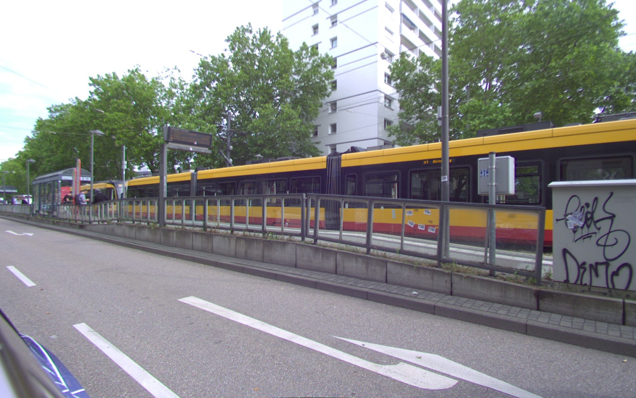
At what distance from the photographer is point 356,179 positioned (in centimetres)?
1526

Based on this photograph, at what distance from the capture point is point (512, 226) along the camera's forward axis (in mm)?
9168

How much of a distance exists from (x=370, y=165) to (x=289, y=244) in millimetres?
6583

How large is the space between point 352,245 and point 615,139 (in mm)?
7135

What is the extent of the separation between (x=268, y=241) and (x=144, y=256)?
4.38 metres

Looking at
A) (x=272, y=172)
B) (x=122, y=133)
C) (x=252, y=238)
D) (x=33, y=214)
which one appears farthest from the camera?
(x=122, y=133)

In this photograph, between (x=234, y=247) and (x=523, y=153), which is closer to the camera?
(x=234, y=247)

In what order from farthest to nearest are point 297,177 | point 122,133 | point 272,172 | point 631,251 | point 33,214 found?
point 122,133, point 33,214, point 272,172, point 297,177, point 631,251

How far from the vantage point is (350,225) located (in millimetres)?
12709

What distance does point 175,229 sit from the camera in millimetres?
9889

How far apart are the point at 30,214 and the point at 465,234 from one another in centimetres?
3062

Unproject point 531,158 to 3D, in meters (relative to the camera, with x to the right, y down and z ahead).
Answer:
(5.90, -1.03, 8.94)

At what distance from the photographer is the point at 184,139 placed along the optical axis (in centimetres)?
1114

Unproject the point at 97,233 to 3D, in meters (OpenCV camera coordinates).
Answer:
(-9.36, 1.52, 14.33)

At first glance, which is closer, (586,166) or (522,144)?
(522,144)

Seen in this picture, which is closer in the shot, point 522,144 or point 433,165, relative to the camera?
point 522,144

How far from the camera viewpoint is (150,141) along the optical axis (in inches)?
1591

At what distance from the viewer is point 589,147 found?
8.17 meters

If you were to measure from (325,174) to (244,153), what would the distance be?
26169 mm

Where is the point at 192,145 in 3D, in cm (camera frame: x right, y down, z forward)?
(-414, -176, 1139)

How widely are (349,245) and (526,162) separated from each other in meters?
6.30

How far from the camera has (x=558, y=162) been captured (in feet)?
28.1

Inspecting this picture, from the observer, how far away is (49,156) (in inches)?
2168
